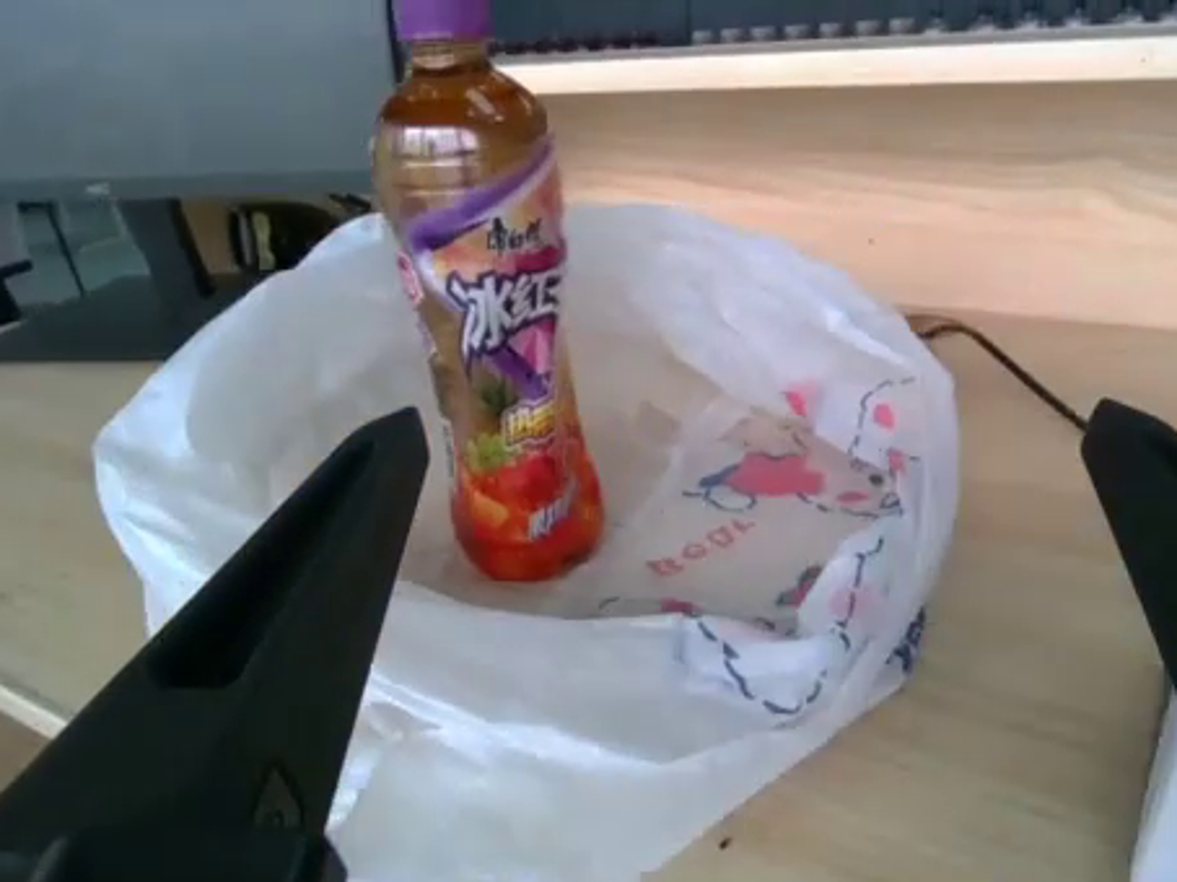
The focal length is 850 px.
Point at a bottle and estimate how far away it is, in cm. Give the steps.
Location: (470, 193)
Opposite edges: (414, 301), (564, 271)
Size in the image = √((564 − 414)² + (301 − 271)²) = 153 px
Actual size ≈ 5.4 cm
Distance = focal length × actual size ÷ size in the image = 850 × 5.4 ÷ 153 = 30.0 cm
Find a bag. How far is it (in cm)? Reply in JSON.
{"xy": [594, 701], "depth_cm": 25.6}
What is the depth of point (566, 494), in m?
0.349
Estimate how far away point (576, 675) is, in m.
0.263
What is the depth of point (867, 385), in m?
0.391
